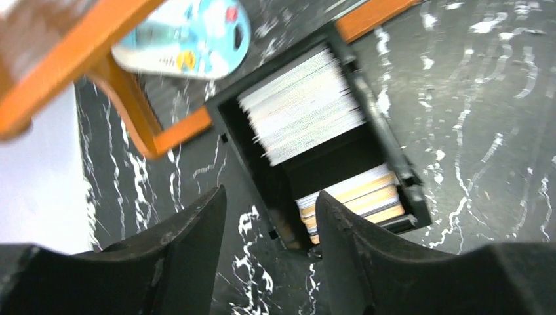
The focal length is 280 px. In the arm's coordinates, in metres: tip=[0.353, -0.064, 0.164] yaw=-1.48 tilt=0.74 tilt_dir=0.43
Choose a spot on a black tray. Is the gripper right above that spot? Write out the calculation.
Black tray: pixel (365, 147)
Spot straight below the gripper: (308, 156)
Gap right in the image ≈ 0.049 m
Gap up in the image ≈ 0.013 m
Image right, in the arm's axes = (cos(yaw), sin(yaw)) = (cos(-1.48), sin(-1.48)) = (0.091, -0.996)
Image up, in the arm's axes = (-sin(yaw), cos(yaw)) = (0.996, 0.091)
Move = gap right × image right + gap up × image up = 0.049 × (0.091, -0.996) + 0.013 × (0.996, 0.091) = (0.017, -0.048) m
Goal = tip + move = (0.353, -0.064) + (0.017, -0.048) = (0.370, -0.112) m
Length of the move = √(0.017² + (-0.048)²) = 0.051 m
Lined up (within 0.02 m)? 0.051 ≥ 0.02, so no
